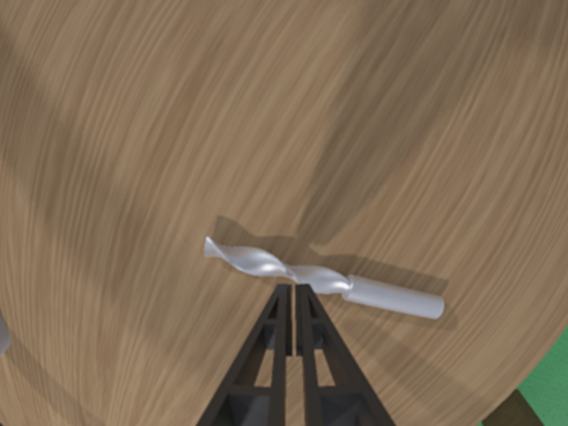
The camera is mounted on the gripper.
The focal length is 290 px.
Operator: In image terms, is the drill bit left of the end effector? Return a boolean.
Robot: False
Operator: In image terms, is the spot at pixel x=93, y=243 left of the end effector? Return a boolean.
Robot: True
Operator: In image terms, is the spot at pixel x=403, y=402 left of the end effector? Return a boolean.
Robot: False
